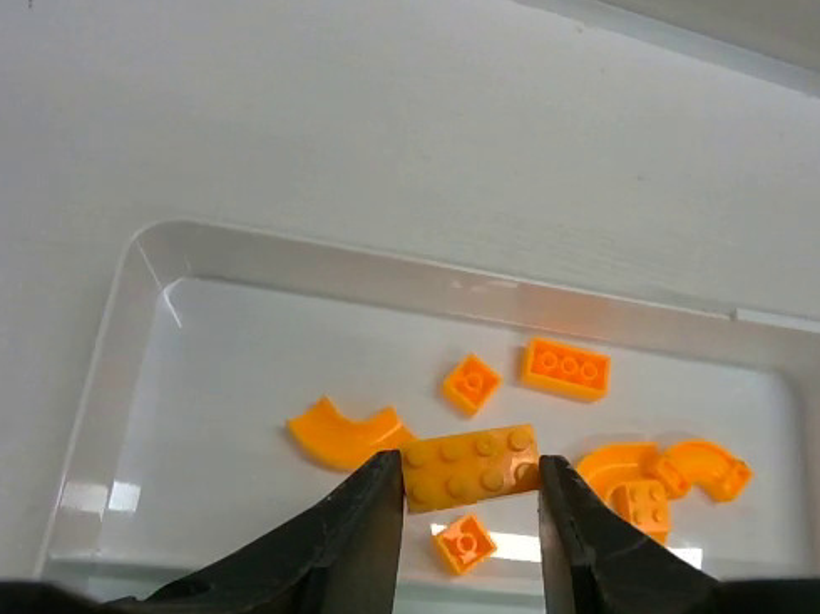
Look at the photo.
Sliding the curved orange lego near (333, 439) straight sideways in the image until it meets the orange brick near (561, 370), which direction would it travel: left or right?
A) right
B) left
A
For a person facing the camera, which one is on their right, the orange brick near (561, 370) or the curved orange lego near (333, 439)?
A) the orange brick
B) the curved orange lego
B
